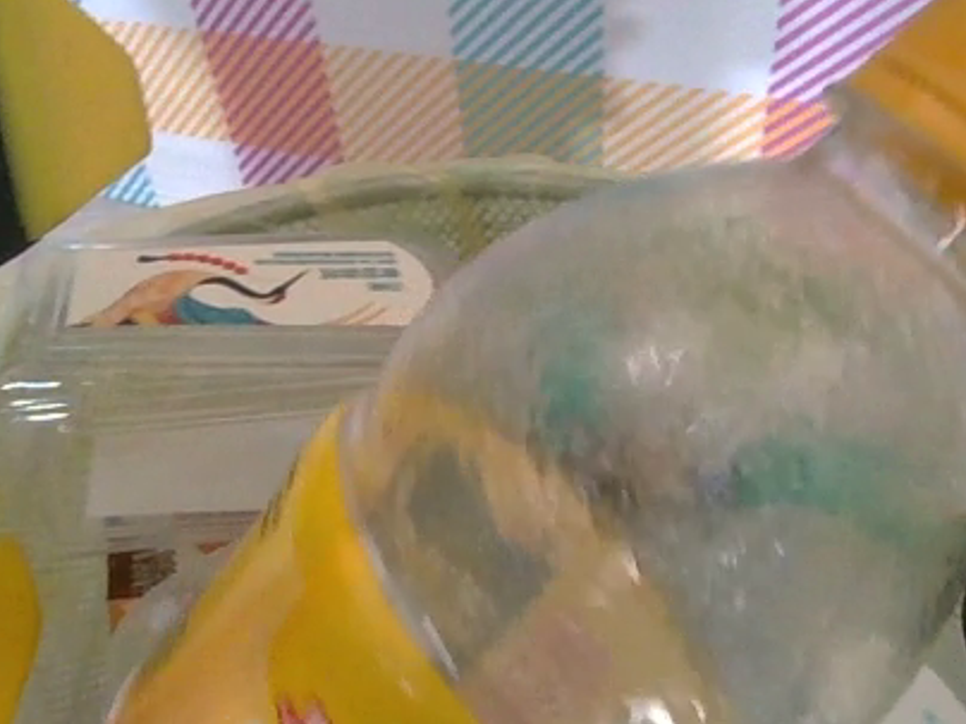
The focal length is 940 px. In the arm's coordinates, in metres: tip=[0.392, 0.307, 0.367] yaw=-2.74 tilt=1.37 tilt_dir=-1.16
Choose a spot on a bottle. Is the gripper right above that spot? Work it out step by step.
Bottle: at (632, 538)
Where the gripper would land: (501, 579)
Gap right in the picture ≈ 0.012 m
Gap up in the picture ≈ -0.003 m
Picture right, in the arm's axes = (cos(yaw), sin(yaw)) = (cos(-2.74), sin(-2.74)) = (-0.920, -0.391)
Picture up, in the arm's axes = (-sin(yaw), cos(yaw)) = (0.391, -0.920)
Move = gap right · picture right + gap up · picture up = 0.012 · (-0.920, -0.391) + (-0.003) · (0.391, -0.920) = (-0.012, -0.002) m
Target = tip + move = (0.392, 0.307) + (-0.012, -0.002) = (0.380, 0.305) m
Length of the move = √((-0.012)² + (-0.002)²) = 0.012 m
Lined up (within 0.02 m)? 0.012 < 0.02, so yes
